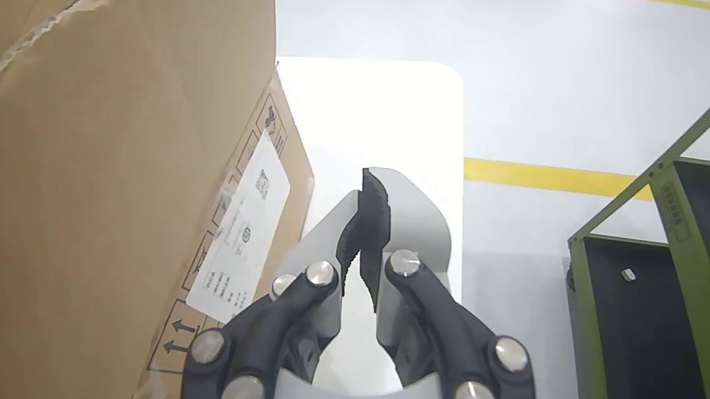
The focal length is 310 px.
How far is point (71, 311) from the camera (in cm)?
8.1
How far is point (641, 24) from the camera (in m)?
1.522
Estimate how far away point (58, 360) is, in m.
0.079
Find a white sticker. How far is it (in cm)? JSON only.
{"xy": [224, 285], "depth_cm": 19.9}
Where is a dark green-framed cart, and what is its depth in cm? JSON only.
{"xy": [680, 327], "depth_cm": 68.6}
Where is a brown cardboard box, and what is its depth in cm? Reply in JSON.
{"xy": [127, 104], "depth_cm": 8.5}
